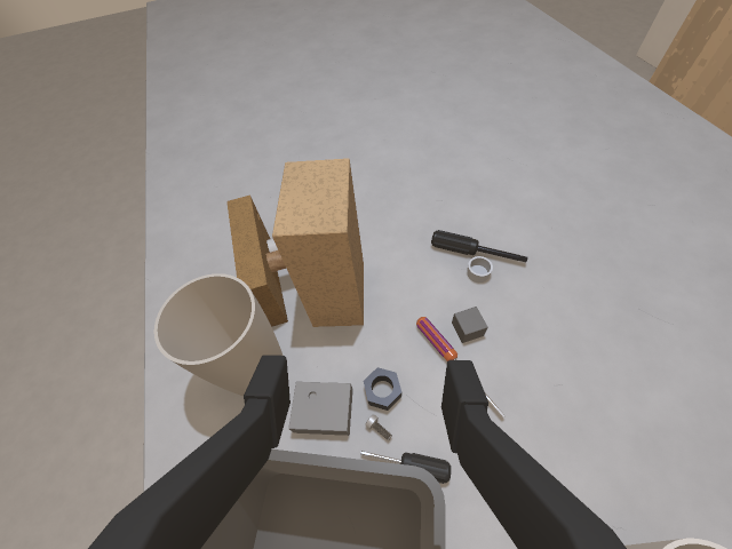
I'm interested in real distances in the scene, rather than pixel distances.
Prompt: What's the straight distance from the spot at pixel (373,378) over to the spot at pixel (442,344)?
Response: about 0.090 m

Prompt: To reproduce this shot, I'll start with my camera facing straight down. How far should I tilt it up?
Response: about 33°

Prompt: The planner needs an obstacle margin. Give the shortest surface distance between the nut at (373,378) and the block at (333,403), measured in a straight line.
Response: about 0.014 m

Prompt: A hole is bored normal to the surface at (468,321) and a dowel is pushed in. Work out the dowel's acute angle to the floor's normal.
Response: about 0°

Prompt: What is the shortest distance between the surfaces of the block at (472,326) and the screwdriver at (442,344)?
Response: about 0.015 m

